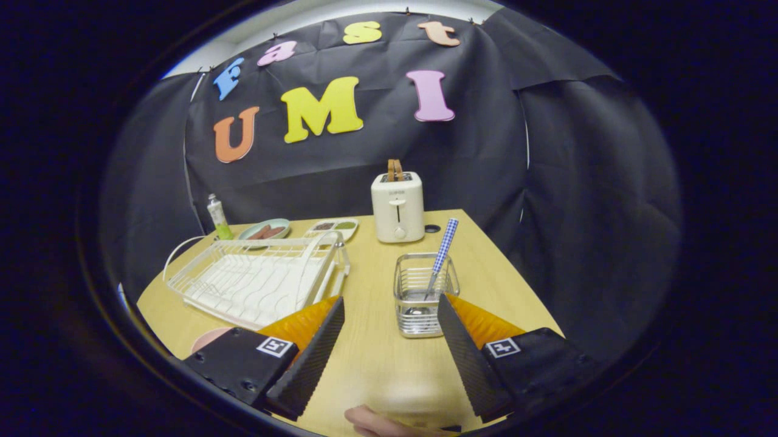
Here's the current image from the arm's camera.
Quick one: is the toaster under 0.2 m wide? Yes
